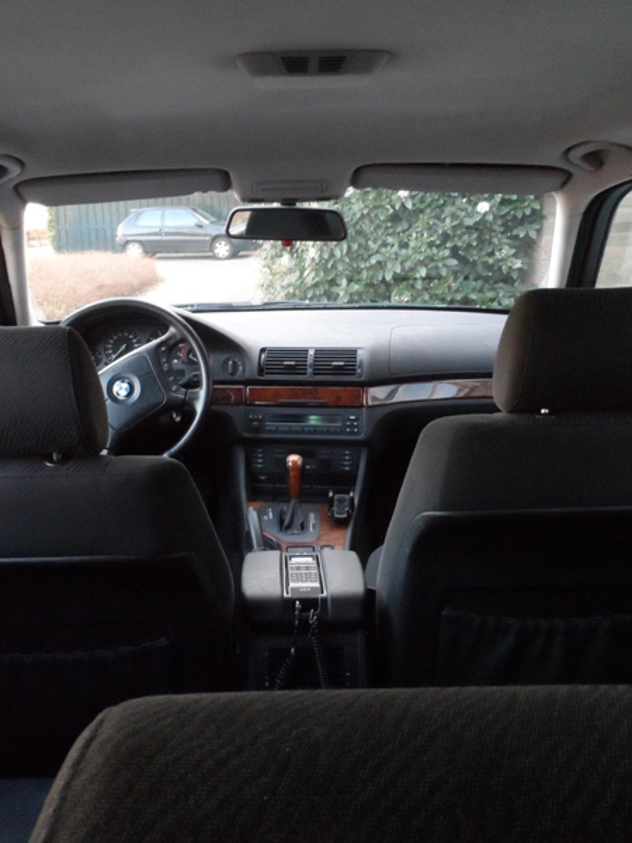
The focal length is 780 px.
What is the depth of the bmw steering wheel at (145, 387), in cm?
181.0
